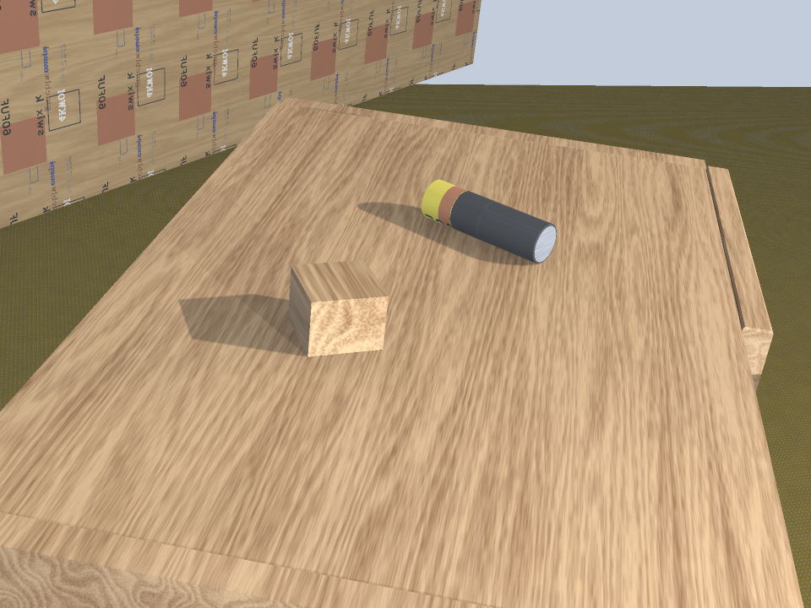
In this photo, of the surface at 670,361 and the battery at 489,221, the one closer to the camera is the surface at 670,361.
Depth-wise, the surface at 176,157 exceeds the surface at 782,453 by 122.9cm.
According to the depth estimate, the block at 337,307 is 43.3cm from the camera.
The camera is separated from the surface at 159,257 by 50.3cm.
